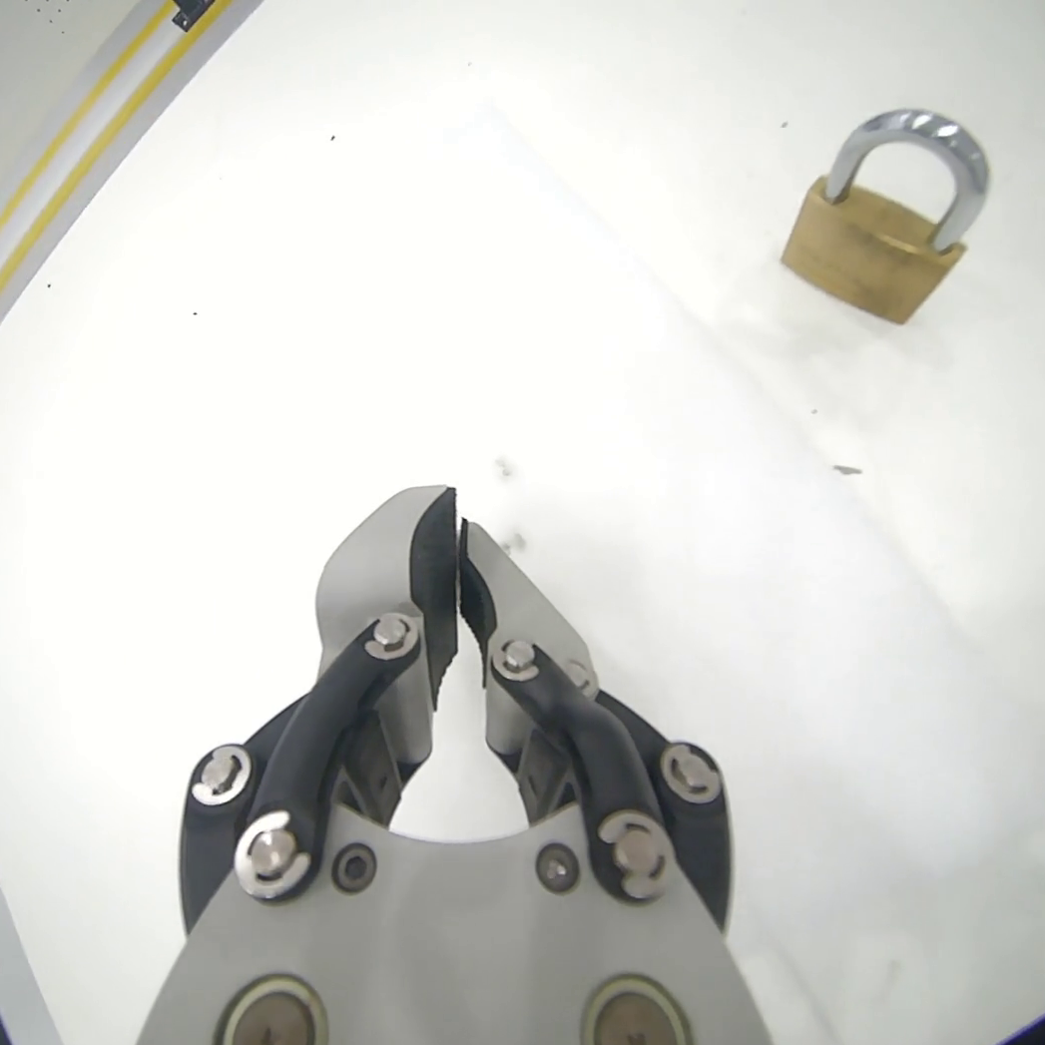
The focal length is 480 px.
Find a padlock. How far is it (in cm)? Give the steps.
Location: (854, 243)
Endpoints: (827, 175), (961, 242)
Span in the image = √((961 − 827)² + (242 − 175)²) = 150 px
True span ≈ 3.8 cm
Depth = focal length × true span / span in the image = 480 × 3.8 / 150 = 12.2 cm
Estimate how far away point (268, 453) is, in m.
0.224
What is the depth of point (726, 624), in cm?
15.1
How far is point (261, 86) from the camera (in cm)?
26.6
